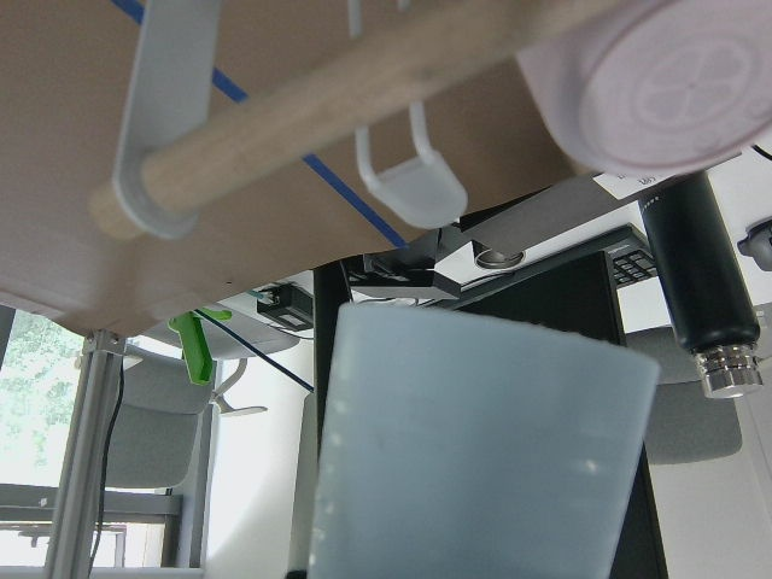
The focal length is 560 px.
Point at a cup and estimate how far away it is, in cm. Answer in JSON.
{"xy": [483, 446], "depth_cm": 10.3}
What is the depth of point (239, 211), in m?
0.43
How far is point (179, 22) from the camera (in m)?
0.14
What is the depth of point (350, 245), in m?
0.48
